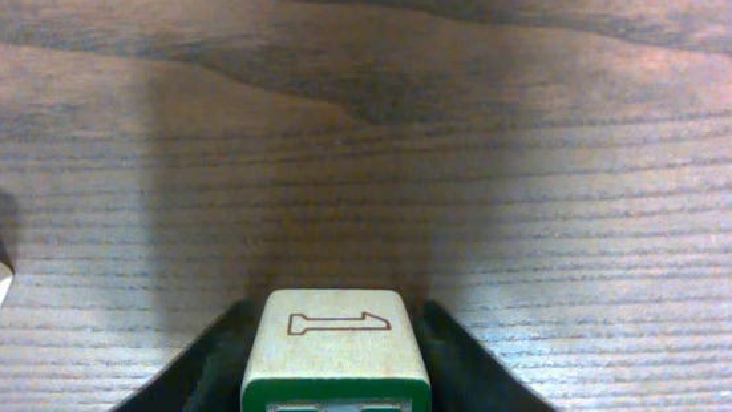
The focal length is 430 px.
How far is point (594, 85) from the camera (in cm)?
8.9
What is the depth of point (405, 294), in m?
0.10
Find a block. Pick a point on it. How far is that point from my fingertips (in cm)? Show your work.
Where the fingertips would meet: pixel (326, 326), depth ≈ 9.5 cm
Block: pixel (335, 360), depth ≈ 6.9 cm
Ahead = object depth - fingertip depth = 6.9 - 9.5 = -2.6 cm
Right of the fingertips ≈ 0.2 cm
Down from the fingertips ≈ -0.4 cm
Straight-line distance = √(ahead² + right² + down²) = √((-2.6)² + 0.2² + (-0.4)²) = 2.6 cm
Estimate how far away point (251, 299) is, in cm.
9.5
